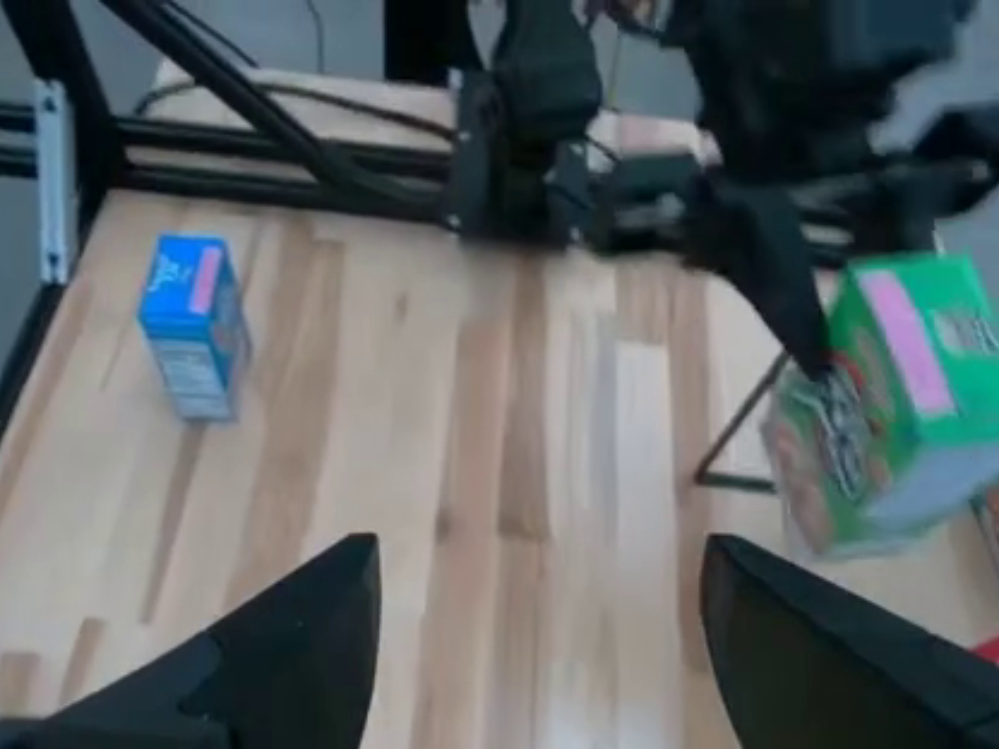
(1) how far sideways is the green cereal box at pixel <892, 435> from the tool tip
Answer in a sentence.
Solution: Compared with the fingertips, the green cereal box at pixel <892, 435> sits off to the side by 0.132 m to the right.
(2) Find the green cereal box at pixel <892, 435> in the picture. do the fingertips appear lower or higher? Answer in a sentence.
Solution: In the picture, the fingertips appear lower than the green cereal box at pixel <892, 435>.
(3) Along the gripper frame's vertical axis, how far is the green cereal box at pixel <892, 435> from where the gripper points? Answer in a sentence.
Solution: The TCP, moving up or down in the tool frame to center on the green cereal box at pixel <892, 435>, needs to go 0.035 m down.
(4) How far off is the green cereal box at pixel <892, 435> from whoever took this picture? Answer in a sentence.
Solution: In this image, the depth of the green cereal box at pixel <892, 435> is roughly 0.259 m.
